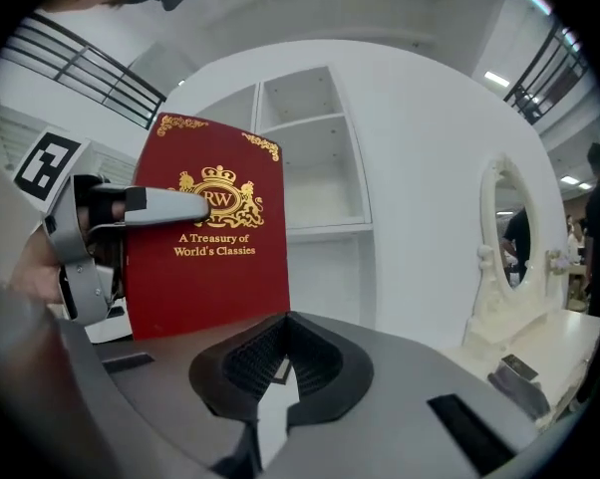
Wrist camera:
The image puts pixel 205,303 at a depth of 12.4 centimetres.
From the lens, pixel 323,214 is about 56.4 centimetres away.
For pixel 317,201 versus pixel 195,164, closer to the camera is pixel 195,164.
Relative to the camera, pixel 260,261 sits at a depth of 16.1 centimetres.
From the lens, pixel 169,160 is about 11.0 centimetres away.
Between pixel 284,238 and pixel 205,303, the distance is 11.2 centimetres.
